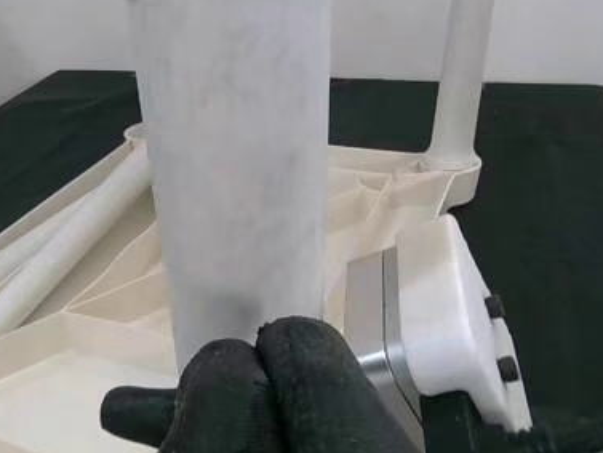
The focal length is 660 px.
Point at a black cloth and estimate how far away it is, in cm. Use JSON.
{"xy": [559, 228], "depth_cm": 53.8}
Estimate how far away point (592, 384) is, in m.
0.39
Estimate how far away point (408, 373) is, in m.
0.15
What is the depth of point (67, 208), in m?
0.62
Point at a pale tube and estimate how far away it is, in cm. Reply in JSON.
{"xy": [453, 152], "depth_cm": 60.0}
